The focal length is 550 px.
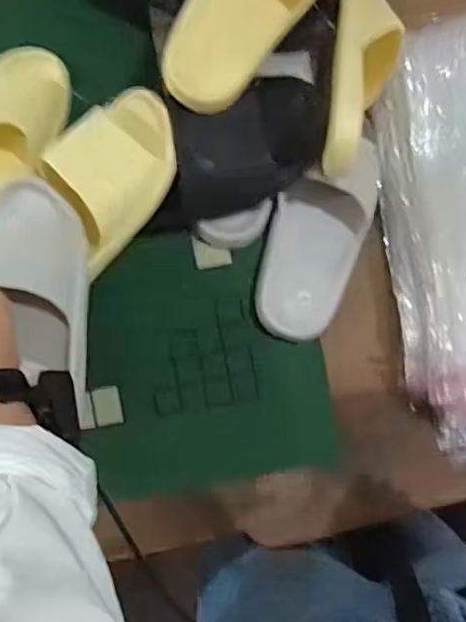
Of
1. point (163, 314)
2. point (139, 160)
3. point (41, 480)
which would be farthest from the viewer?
point (163, 314)

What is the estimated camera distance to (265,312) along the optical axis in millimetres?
605

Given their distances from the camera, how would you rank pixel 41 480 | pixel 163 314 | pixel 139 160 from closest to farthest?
pixel 41 480 < pixel 139 160 < pixel 163 314

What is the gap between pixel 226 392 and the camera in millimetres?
598

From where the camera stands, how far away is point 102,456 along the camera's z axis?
1.820 ft

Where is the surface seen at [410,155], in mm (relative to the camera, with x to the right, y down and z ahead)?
(185, -161, 604)

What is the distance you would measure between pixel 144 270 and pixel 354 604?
0.375m

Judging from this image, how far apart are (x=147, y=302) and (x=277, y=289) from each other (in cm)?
14.1

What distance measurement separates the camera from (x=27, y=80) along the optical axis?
0.586 metres

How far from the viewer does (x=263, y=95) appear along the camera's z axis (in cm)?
56.5

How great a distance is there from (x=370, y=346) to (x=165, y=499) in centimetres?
27.8

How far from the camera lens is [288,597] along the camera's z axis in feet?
1.544

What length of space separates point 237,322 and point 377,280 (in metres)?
0.163

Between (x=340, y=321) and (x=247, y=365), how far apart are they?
0.377 ft

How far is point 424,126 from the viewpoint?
595mm

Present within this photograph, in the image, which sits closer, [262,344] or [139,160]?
[139,160]

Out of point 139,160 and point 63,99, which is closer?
point 139,160

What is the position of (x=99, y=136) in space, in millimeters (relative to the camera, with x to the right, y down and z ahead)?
(-129, -166, 543)

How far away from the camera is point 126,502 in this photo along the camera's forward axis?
54.9cm

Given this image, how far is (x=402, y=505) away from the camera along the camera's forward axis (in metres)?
0.598

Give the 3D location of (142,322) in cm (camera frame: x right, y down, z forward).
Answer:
(-9.7, 1.4, 59.2)

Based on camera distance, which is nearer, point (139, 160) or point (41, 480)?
point (41, 480)

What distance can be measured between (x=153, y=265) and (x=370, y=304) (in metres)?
0.243
